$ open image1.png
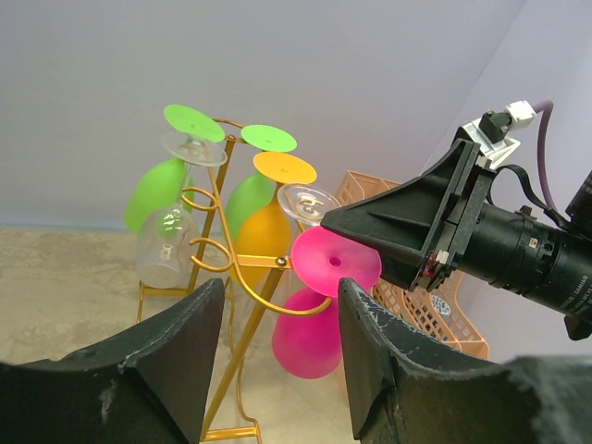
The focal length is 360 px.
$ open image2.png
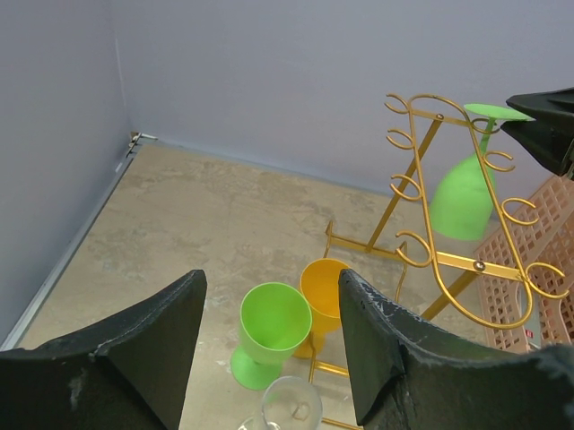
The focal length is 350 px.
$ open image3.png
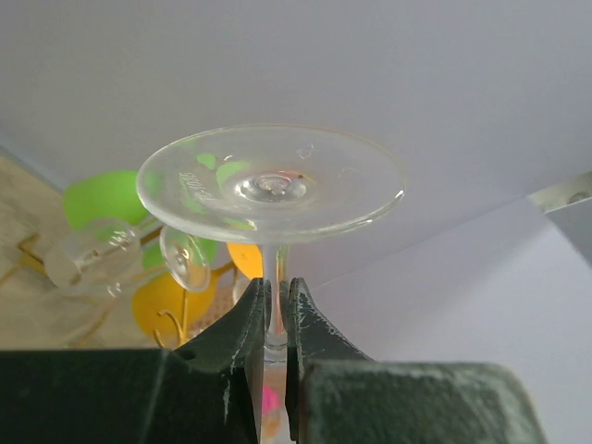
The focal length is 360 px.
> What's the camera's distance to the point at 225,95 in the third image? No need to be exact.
63cm.
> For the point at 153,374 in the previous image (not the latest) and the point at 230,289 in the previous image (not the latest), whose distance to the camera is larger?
The point at 230,289 in the previous image (not the latest).
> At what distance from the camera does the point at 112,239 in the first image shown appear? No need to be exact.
69cm.
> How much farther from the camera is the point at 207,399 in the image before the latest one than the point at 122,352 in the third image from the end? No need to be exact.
40cm.
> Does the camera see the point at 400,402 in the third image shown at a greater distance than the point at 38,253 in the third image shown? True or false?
False.
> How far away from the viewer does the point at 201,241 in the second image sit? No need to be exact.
64cm.
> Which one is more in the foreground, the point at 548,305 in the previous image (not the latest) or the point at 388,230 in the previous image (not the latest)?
The point at 548,305 in the previous image (not the latest).
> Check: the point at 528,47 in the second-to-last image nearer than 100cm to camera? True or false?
True.
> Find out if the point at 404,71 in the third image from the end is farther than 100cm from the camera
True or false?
False.
